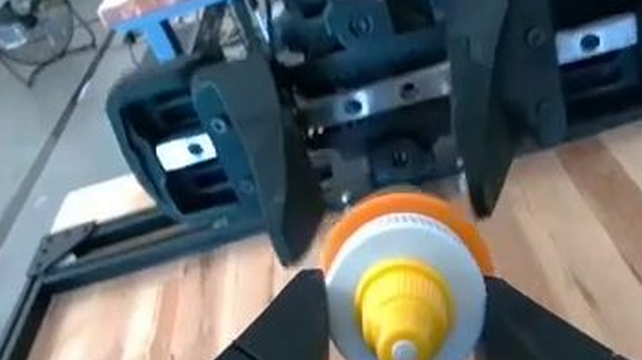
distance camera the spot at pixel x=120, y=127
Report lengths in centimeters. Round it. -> I'd estimate 21cm.
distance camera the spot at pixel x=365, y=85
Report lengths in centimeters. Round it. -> I'd estimate 20cm.
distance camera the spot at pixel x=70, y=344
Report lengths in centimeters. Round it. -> I'd estimate 53cm.
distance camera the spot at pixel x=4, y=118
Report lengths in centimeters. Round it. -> I'd estimate 365cm.
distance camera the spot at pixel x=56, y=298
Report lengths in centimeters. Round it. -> I'd estimate 59cm.
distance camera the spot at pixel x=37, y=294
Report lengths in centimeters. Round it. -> I'd estimate 58cm.
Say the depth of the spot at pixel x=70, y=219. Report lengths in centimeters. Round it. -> I'd estimate 68cm.
